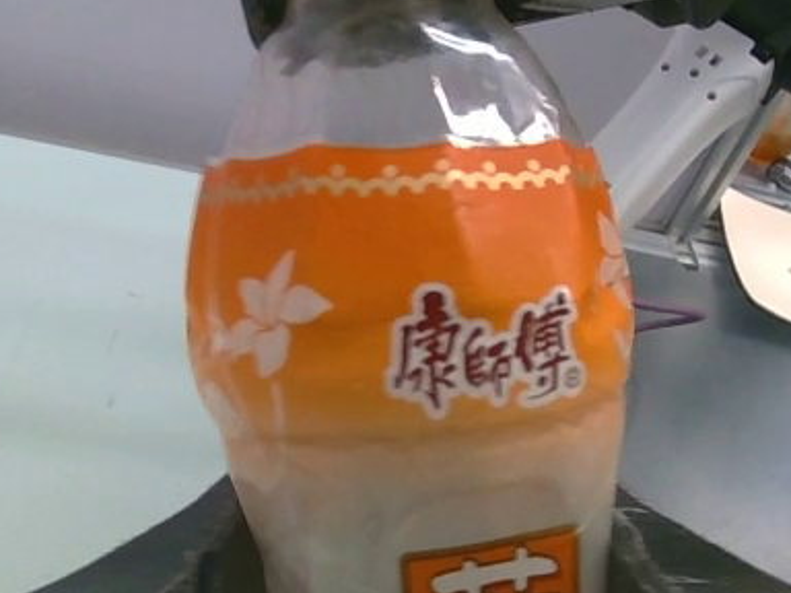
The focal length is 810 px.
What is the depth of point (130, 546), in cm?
9.7
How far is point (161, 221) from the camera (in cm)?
65.4
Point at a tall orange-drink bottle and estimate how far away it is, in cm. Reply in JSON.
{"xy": [408, 285], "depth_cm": 8.7}
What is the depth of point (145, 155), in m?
0.770
